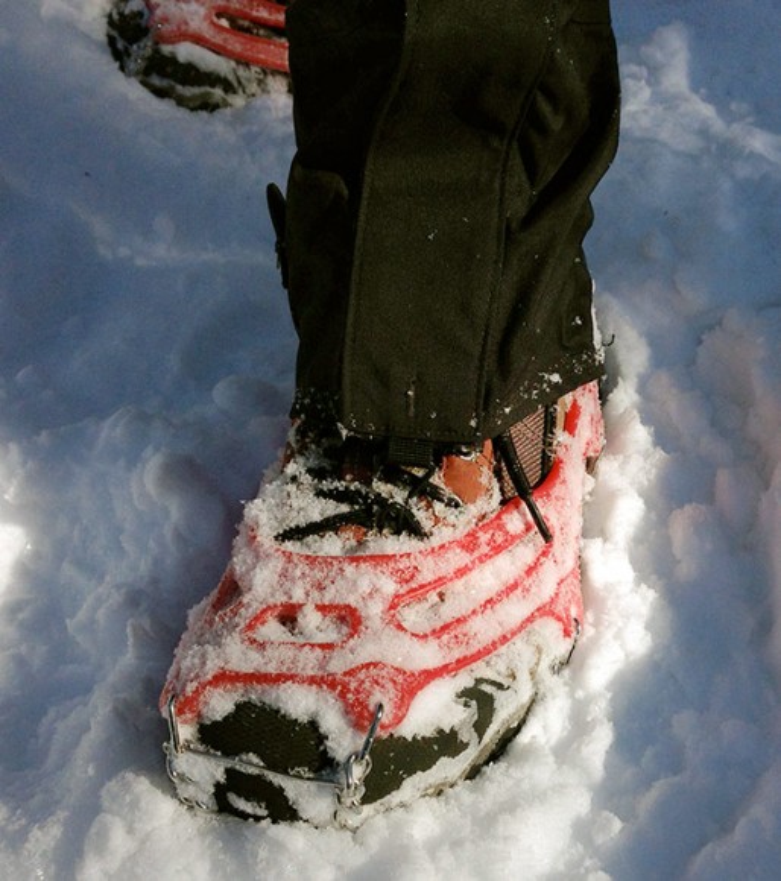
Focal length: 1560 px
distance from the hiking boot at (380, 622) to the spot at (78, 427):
23.6 cm
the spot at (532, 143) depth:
59.4 cm
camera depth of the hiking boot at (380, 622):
63.0 cm
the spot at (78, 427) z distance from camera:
79.0 cm
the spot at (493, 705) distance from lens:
64.9 cm
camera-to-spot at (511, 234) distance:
60.1 cm
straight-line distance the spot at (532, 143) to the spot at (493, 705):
23.1 cm
